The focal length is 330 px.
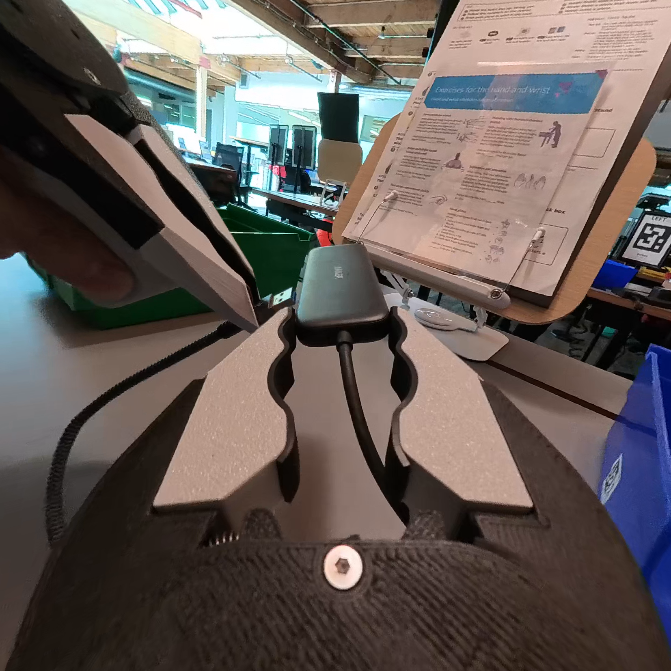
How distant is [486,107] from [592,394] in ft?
1.314

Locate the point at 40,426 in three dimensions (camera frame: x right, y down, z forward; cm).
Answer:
(-19.0, 5.9, 21.6)

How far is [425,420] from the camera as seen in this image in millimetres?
79

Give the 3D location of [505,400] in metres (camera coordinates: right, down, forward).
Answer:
(0.045, 0.017, 0.084)

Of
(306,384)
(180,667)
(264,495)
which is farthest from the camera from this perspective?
(306,384)

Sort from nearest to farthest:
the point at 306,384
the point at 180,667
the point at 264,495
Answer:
the point at 180,667
the point at 264,495
the point at 306,384

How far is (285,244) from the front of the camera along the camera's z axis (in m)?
0.446

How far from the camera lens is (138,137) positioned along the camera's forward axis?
0.145 metres

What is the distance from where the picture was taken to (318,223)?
218.1cm

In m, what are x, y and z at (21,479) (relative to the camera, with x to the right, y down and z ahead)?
(-0.172, 0.079, 0.182)

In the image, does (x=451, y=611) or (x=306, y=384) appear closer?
(x=451, y=611)

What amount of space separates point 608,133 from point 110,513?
1.712 ft

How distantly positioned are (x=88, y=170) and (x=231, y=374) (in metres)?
0.077

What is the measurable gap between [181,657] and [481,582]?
0.041 meters

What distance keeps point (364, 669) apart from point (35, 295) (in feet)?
1.552

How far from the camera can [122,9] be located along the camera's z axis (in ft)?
15.987

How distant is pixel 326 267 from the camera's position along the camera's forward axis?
164mm

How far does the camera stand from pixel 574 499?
61 millimetres

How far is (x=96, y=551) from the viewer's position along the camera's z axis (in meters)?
0.055

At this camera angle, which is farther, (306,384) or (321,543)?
(306,384)

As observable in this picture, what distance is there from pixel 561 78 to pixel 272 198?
2.050m

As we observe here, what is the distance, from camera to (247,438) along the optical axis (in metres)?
0.075
